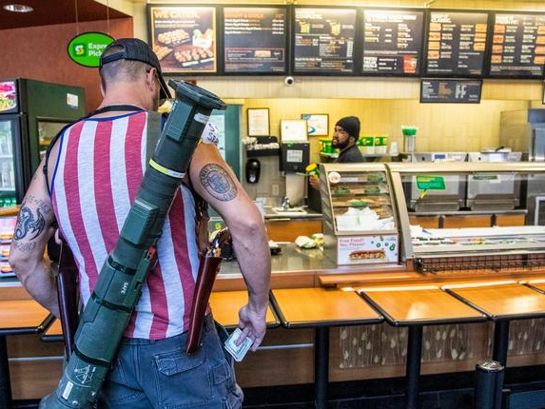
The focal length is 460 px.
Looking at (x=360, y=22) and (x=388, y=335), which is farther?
(x=360, y=22)

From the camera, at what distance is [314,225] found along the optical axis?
5.12 meters

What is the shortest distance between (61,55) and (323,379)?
4192 millimetres

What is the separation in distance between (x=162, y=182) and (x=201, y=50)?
353cm

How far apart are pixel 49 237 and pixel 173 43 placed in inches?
128

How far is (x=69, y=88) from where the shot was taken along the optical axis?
14.8 feet

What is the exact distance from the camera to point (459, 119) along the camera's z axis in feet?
20.2

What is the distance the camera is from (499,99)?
490cm

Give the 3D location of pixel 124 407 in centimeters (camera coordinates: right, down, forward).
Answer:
(-44, 61, 137)

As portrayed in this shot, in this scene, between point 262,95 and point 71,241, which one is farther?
point 262,95

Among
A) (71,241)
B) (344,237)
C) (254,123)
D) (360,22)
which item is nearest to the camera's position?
(71,241)

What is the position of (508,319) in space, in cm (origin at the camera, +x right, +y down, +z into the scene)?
(121, 59, 238)

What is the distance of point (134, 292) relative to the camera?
1.21m

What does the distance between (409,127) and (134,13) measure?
3486 mm

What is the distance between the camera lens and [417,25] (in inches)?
178

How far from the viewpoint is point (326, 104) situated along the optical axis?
5803 millimetres

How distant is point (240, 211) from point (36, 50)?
4.62 meters

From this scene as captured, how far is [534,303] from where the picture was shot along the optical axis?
256 cm

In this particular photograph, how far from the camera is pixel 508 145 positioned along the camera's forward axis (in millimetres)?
5909

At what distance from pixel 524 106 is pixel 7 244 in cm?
612

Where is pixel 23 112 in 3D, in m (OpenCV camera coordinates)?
(-2.20, -0.81, 4.03)

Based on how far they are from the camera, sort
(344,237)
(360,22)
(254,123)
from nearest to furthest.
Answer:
1. (344,237)
2. (360,22)
3. (254,123)

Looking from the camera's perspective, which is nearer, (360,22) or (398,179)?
(398,179)
